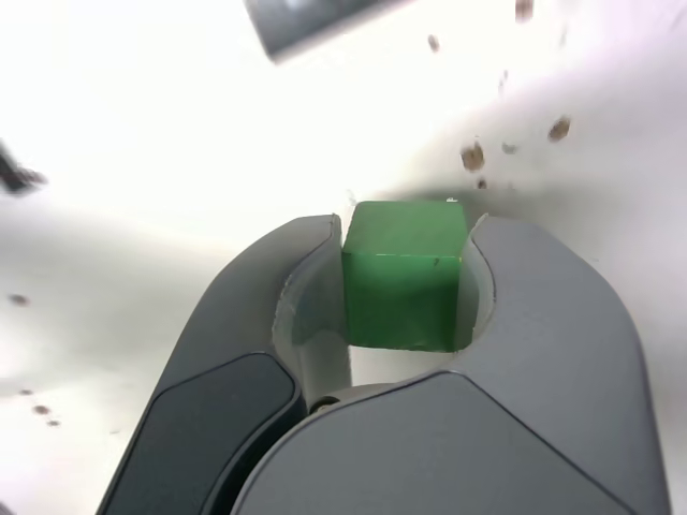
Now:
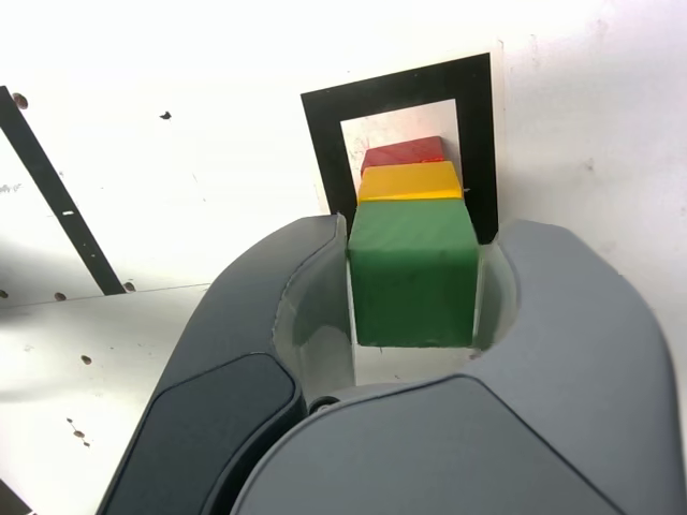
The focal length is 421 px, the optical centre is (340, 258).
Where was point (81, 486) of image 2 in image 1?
[65, 484]
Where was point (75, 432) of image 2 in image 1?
[36, 408]
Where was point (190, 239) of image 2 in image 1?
[85, 85]
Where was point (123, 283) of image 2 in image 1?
[30, 175]
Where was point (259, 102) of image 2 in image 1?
out of view
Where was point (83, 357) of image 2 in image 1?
[17, 298]
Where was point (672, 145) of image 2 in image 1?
out of view
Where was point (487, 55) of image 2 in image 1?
out of view
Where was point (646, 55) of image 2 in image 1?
out of view
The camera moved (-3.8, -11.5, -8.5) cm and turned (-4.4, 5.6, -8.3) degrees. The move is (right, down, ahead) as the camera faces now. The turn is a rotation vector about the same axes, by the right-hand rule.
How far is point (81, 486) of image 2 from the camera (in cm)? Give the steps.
Same point in image 1: (65, 484)
Lens distortion: small
With the camera's turn undone = (65, 484) rotated by (4.4, -5.6, 8.3) degrees = (-16, 413)
Shift in x = -16 − 81 = -97 px
Pixels from centre = -16 − 340 = -356 px
Depth = (focal length × move right − pixels from centre × move ahead) / shift = (421 × (-3.8) − (-356) × (-8.5)) / (-97) = (-1599.8 − 3026) / (-97) = -4625.8 / (-97) = 47.7 cm
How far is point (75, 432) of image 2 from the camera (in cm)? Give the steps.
Same point in image 1: (36, 408)
Lens distortion: small
With the camera's turn undone = (36, 408) rotated by (4.4, -5.6, 8.3) degrees = (-42, 333)
Shift in x = -42 − 75 = -117 px
Pixels from centre = -42 − 340 = -382 px
Depth = (focal length × move right − pixels from centre × move ahead) / shift = (421 × (-3.8) − (-382) × (-8.5)) / (-117) = (-1599.8 − 3247) / (-117) = -4846.8 / (-117) = 41.4 cm
